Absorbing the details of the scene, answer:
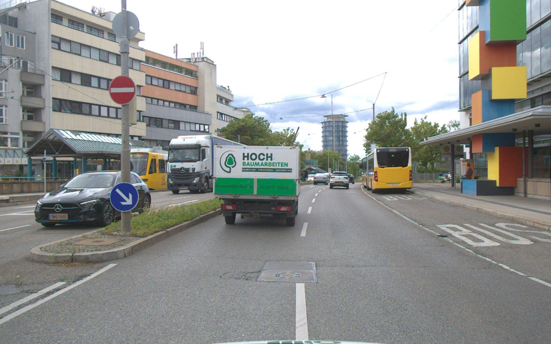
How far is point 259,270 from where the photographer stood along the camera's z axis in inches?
287

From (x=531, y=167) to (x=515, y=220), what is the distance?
35.3 feet

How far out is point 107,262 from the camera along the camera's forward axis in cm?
756

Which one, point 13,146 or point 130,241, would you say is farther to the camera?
point 13,146

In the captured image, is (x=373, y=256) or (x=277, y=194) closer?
(x=373, y=256)

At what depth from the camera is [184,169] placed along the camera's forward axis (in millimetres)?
32071

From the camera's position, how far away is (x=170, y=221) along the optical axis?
11479 millimetres

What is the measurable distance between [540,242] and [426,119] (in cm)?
5651

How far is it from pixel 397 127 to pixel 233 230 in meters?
40.4

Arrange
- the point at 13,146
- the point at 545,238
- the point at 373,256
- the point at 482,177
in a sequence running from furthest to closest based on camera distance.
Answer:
1. the point at 13,146
2. the point at 482,177
3. the point at 545,238
4. the point at 373,256

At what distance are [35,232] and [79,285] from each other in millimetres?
5959

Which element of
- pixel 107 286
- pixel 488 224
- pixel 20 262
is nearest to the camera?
pixel 107 286

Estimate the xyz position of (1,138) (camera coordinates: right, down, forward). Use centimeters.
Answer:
(-3261, -342, 5421)

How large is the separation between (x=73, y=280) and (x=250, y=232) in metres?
5.34

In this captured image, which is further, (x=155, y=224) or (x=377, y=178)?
(x=377, y=178)

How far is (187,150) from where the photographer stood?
33.9 meters

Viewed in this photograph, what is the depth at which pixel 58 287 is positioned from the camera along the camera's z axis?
19.9ft

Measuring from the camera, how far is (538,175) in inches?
905

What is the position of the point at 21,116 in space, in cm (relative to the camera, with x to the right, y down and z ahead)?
(-3148, -607, 5633)

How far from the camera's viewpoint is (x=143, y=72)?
73929mm

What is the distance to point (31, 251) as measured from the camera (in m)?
8.54

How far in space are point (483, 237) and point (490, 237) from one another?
168mm

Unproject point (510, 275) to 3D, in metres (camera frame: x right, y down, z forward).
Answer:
(3.51, 1.54, 7.05)
